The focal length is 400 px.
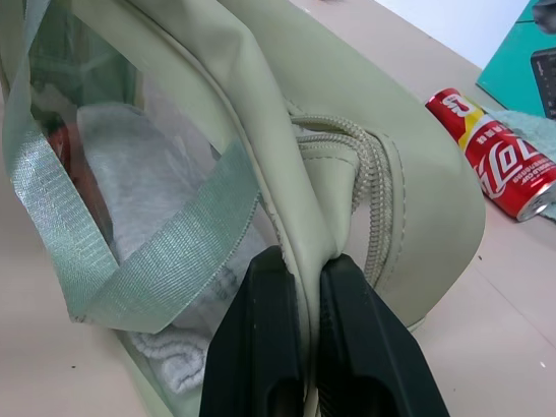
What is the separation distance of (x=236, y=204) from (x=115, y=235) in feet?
0.273

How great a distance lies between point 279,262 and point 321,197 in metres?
0.023

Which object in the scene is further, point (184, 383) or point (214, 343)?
point (184, 383)

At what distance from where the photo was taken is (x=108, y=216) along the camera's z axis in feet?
0.544

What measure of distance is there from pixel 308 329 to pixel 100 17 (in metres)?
0.120

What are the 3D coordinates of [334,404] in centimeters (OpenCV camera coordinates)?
(1.0, 3.3, 6.7)

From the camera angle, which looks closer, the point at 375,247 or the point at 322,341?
the point at 322,341

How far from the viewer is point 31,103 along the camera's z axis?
179mm

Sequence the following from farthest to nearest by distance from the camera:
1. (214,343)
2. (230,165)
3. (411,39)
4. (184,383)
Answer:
(411,39)
(184,383)
(230,165)
(214,343)

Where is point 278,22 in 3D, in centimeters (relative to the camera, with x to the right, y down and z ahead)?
(0.0, -6.0, 13.0)

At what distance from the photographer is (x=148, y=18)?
0.119m

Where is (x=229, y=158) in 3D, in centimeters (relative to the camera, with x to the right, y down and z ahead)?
(-1.2, -1.2, 10.0)

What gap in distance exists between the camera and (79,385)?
0.582 ft

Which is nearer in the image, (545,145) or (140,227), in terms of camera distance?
(140,227)

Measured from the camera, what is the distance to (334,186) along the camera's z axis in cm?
9.6

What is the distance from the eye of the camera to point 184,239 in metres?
0.111

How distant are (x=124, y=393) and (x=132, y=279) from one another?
95mm

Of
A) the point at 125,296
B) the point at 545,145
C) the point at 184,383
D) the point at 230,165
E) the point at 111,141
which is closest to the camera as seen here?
the point at 230,165

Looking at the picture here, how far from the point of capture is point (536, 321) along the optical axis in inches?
11.32

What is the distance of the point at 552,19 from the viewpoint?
49.7cm

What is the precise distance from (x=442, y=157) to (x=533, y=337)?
23.1cm

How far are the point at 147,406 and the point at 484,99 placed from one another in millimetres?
562

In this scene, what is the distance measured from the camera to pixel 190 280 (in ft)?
0.376
